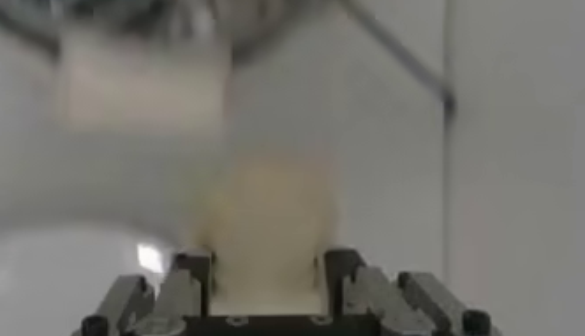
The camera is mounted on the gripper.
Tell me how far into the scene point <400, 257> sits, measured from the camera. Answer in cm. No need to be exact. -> 56 cm
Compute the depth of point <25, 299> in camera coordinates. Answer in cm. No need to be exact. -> 43 cm
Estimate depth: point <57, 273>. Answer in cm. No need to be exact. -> 44 cm
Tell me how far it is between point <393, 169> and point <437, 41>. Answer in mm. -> 136 mm
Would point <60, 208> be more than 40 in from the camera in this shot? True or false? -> False
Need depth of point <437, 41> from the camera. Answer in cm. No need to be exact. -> 58 cm
